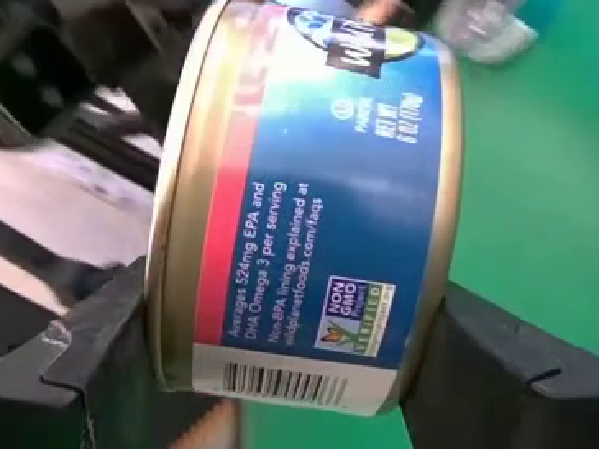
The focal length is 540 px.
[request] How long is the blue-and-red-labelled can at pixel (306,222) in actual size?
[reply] I make the blue-and-red-labelled can at pixel (306,222) about 0.065 meters.
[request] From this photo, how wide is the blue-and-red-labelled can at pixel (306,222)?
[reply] My estimate is 0.043 meters.
